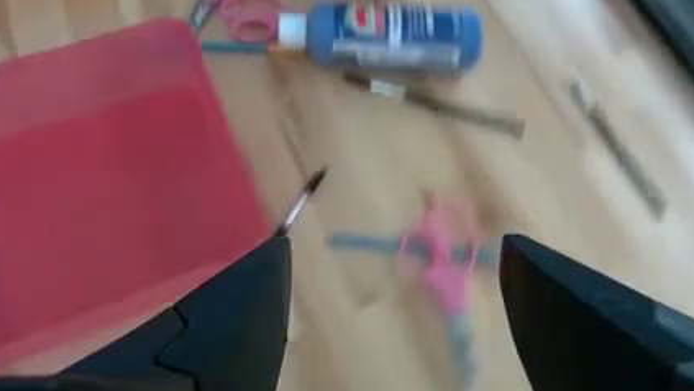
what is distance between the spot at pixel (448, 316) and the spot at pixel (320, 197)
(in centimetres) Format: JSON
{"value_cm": 12.8}

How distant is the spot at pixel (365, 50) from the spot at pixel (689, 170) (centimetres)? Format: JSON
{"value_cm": 29.3}

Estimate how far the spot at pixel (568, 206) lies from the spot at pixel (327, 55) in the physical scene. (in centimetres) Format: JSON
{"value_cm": 22.7}

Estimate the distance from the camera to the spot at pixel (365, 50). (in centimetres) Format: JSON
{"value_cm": 42.0}

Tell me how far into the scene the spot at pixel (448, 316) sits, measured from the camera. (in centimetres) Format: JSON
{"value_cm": 38.6}

